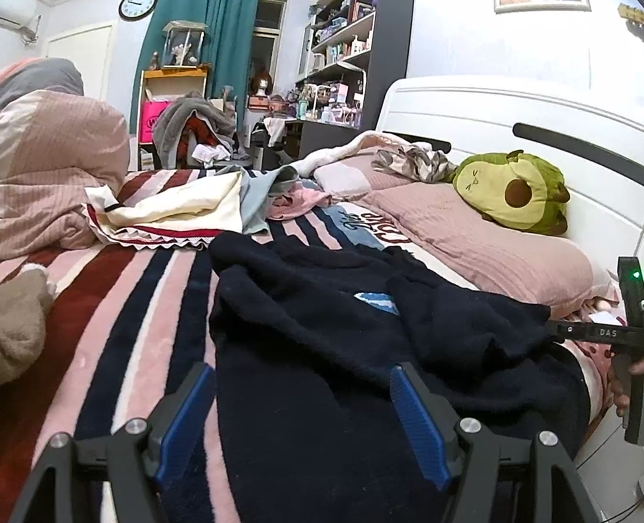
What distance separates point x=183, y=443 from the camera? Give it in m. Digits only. 0.07
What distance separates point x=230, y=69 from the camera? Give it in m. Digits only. 2.36
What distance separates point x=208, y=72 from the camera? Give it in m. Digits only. 2.24
